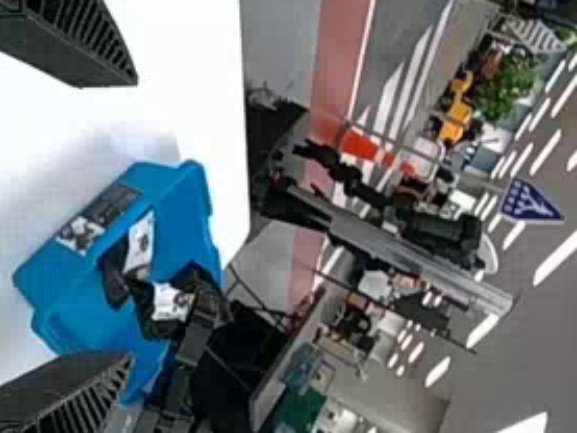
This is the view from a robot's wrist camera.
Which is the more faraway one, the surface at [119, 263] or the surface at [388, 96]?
The surface at [388, 96]
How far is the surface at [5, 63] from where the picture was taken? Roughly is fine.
Approx. 0.3 m
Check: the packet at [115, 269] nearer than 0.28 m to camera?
No
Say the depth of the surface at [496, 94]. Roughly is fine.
Approx. 10.5 m
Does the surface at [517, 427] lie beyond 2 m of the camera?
Yes
